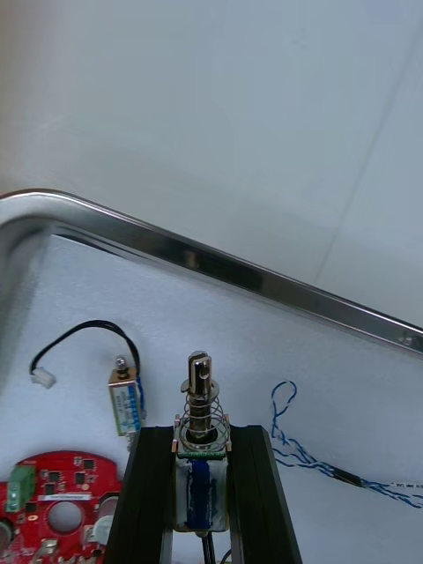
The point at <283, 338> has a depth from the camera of 0.188 m.
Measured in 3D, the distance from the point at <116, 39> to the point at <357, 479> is 0.273 m.
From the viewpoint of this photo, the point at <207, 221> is 0.174 m away.
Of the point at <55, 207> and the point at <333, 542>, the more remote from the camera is the point at <333, 542>.
